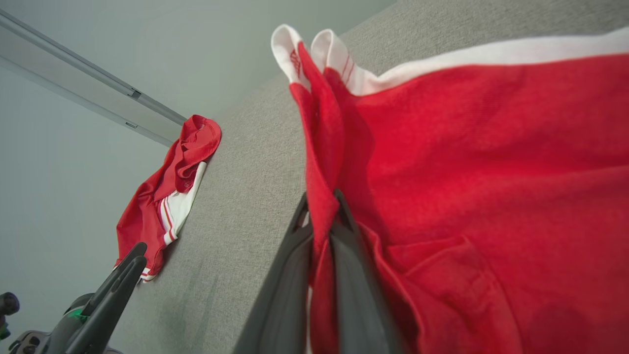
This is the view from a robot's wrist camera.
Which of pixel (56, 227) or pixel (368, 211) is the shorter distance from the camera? Pixel (368, 211).
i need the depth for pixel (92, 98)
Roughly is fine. Roughly 70 centimeters.
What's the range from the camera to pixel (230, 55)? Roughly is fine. Roughly 61 centimeters.
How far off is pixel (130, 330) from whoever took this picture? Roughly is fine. Roughly 32 centimeters.
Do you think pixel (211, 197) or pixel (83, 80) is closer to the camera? Pixel (211, 197).
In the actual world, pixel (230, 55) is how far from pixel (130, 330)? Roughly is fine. Roughly 59 centimeters.
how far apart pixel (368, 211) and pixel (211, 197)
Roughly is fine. Roughly 23 centimeters.
